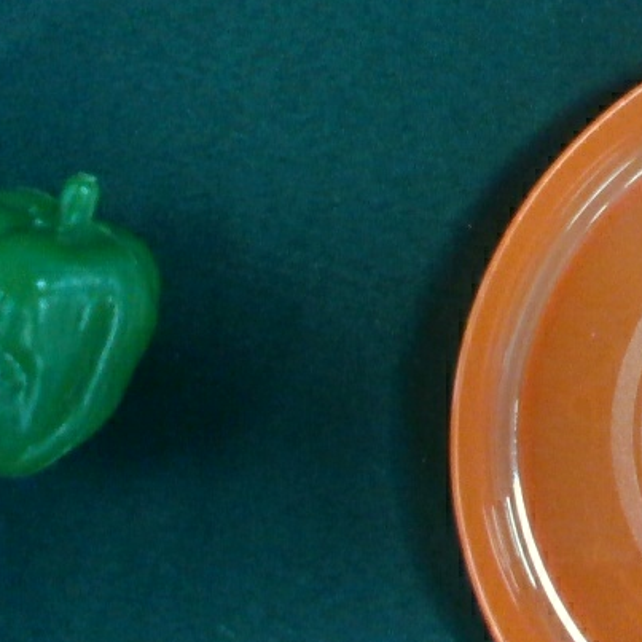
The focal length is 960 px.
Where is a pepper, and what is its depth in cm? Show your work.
Position in the image: (45, 333)
Edge pixels: (54, 198), (54, 462)
Span in the image = 462 - 198 = 264 px
Real span ≈ 5.6 cm
Depth = focal length * real span / span in the image = 960 * 5.6 / 264 = 20.4 cm
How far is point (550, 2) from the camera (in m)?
0.228
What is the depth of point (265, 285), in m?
0.229
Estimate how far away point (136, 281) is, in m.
0.197
